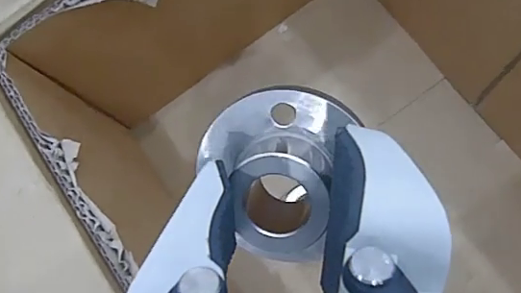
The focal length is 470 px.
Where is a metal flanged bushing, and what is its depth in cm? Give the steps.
Pixel: (271, 140)
Edges: (245, 249), (294, 87)
Span in the image = √((294 − 245)² + (249 − 87)²) = 169 px
Physical span ≈ 4.7 cm
Depth = focal length × physical span ÷ span in the image = 470 × 4.7 ÷ 169 = 13.1 cm
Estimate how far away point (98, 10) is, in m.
0.243
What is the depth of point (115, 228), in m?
0.209
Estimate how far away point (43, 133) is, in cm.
21.0
